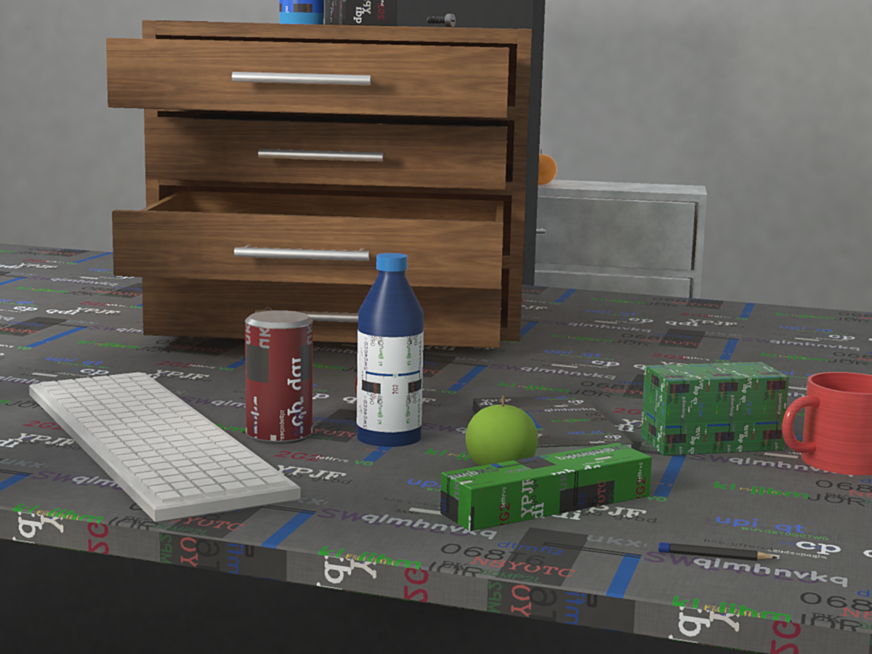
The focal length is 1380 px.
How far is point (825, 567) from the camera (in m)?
1.07
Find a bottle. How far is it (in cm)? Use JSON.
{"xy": [390, 358], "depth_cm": 133.2}
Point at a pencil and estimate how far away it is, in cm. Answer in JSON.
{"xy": [713, 551], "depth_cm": 108.4}
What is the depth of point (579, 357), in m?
1.74
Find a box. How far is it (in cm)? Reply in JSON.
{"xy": [713, 408], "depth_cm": 134.3}
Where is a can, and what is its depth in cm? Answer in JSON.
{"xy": [279, 376], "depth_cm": 133.2}
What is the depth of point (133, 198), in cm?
422.3
